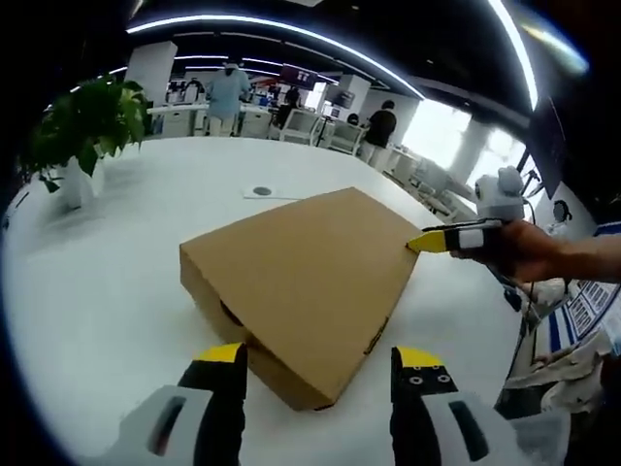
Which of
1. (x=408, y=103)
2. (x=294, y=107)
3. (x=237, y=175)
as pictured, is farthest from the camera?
(x=408, y=103)

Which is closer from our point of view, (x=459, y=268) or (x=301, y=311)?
(x=301, y=311)

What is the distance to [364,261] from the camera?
17.4 cm

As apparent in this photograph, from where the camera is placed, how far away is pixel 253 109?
2.373 meters

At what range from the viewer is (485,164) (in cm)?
278.0

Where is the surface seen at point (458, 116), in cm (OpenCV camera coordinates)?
(298.2, -294.2, 288.0)

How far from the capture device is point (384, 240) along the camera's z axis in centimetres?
21.9

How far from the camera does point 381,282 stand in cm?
16.3

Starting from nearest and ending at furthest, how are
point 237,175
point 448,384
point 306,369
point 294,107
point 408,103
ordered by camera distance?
point 448,384 → point 306,369 → point 237,175 → point 294,107 → point 408,103

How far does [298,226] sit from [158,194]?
353 mm

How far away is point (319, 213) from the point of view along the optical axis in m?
0.212

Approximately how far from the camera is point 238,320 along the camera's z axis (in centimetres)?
11.0

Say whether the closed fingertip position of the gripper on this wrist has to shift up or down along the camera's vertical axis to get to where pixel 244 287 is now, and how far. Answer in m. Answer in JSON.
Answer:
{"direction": "up", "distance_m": 0.029}

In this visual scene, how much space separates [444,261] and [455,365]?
302 millimetres

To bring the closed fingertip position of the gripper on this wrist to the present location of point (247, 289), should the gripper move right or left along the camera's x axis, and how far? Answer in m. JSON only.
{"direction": "left", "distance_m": 0.042}

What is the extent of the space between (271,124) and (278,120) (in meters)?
0.232

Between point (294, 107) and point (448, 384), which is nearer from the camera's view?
point (448, 384)

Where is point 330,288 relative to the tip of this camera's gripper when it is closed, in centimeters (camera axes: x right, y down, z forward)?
(1.0, -2.6, 1.5)

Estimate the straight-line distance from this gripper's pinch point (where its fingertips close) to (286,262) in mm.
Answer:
52

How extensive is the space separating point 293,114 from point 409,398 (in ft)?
8.621

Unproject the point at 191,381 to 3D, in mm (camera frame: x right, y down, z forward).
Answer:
(-55, 55, 62)

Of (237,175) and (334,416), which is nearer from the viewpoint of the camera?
(334,416)

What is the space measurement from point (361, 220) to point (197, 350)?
0.226 metres

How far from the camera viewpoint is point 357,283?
0.496 feet

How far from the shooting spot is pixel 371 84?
418.2cm

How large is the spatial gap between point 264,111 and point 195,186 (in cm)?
277.0

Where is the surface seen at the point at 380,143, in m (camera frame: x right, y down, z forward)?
(0.951, -1.705, 2.753)
